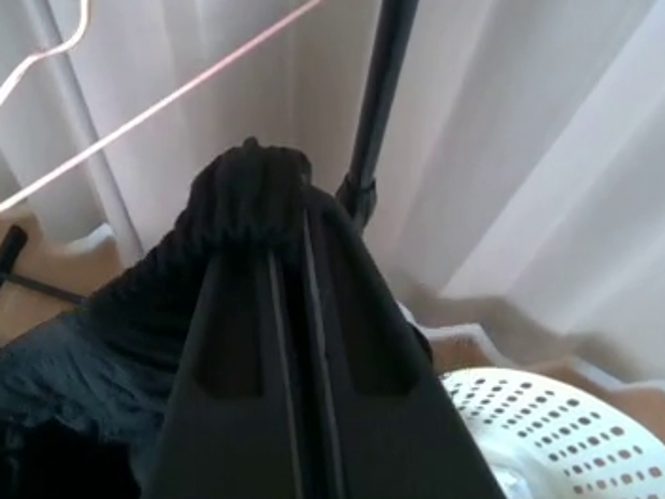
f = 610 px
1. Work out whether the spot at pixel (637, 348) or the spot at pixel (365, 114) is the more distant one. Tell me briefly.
I think the spot at pixel (637, 348).
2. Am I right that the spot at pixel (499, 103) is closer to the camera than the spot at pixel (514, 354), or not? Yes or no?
yes
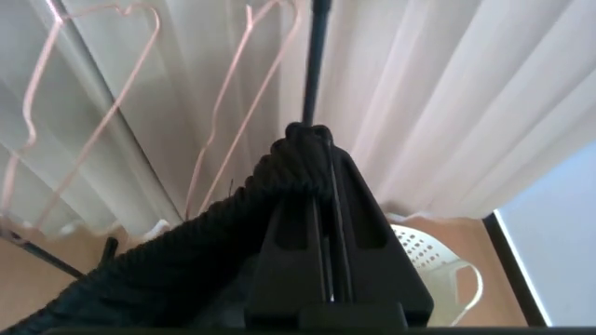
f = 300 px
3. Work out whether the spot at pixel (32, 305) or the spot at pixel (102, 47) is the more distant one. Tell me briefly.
I think the spot at pixel (32, 305).
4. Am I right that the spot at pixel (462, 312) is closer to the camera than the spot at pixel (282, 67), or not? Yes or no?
no
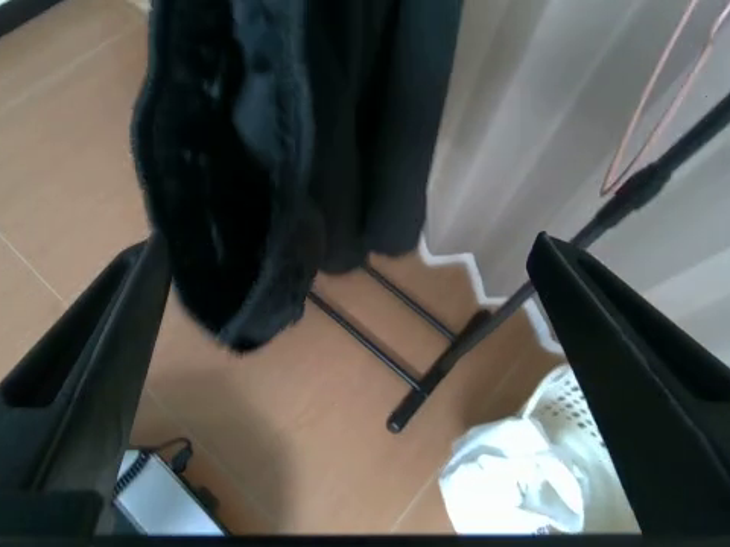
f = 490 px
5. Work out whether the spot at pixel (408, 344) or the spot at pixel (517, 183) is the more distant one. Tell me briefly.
I think the spot at pixel (408, 344).
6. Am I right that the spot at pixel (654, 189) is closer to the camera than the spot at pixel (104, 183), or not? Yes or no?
yes
